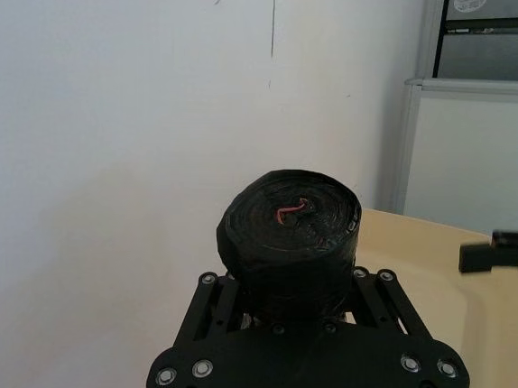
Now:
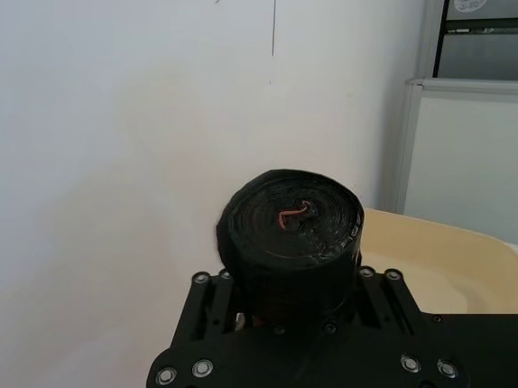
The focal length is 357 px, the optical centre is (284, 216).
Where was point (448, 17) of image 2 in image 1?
[448, 17]
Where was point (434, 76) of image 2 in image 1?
[434, 76]
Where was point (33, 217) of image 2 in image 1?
[32, 219]
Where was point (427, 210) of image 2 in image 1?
[427, 210]
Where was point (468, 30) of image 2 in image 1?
[468, 30]
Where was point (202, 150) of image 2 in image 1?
[201, 151]
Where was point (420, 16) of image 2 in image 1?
[420, 16]
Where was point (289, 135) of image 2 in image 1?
[288, 136]
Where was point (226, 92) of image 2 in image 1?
[225, 93]
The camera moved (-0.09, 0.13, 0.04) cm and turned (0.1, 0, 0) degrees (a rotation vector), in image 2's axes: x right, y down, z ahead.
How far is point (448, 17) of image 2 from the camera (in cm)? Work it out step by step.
In image 1: (448, 17)
Lens distortion: small
Corrected for the turn = (448, 17) rotated by (-0.1, 0, 0) degrees = (448, 18)
Disparity in y = 18 - 17 = 1 px, too small to triangulate
Depth by eye ~ 67.5 cm
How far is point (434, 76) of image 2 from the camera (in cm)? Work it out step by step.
In image 1: (434, 76)
Lens distortion: small
Corrected for the turn = (434, 76) rotated by (-0.1, 0, 0) degrees = (434, 77)
Disparity in y = 77 - 76 = 1 px, too small to triangulate
Depth by eye ~ 72.6 cm
